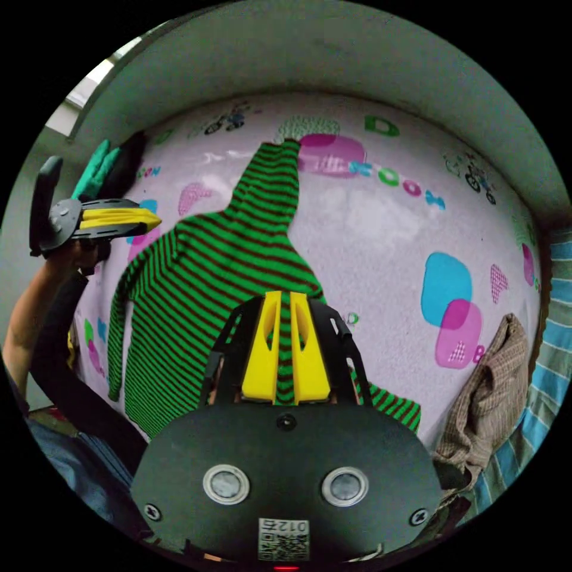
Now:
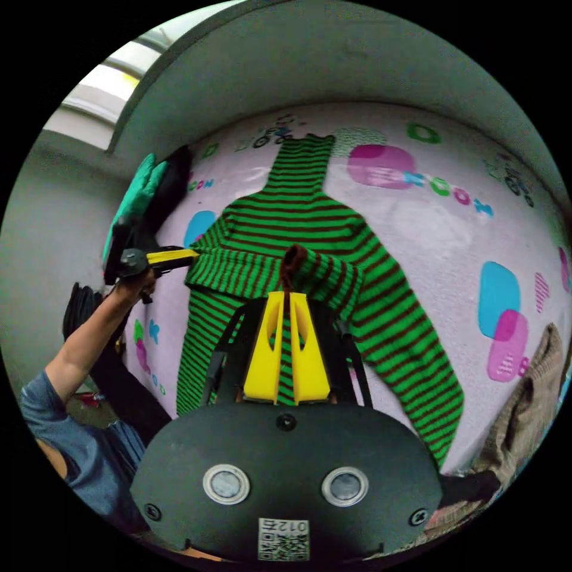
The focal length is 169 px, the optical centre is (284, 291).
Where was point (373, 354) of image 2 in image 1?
hidden
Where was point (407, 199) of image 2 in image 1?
[350, 188]
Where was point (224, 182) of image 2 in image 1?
[171, 169]
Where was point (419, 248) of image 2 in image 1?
[358, 237]
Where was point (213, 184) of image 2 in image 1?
[160, 171]
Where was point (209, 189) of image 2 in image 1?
[156, 177]
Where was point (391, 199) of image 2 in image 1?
[333, 188]
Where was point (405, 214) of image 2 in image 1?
[346, 203]
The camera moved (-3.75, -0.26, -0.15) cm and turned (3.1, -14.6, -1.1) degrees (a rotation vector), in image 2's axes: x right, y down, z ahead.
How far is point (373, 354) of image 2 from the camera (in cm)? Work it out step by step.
In image 1: hidden, so can't triangulate
Estimated depth ~ 21.5 cm
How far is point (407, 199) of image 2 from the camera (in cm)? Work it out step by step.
In image 1: (350, 188)
Lens distortion: too large to triangulate
Estimated depth ~ 22.6 cm
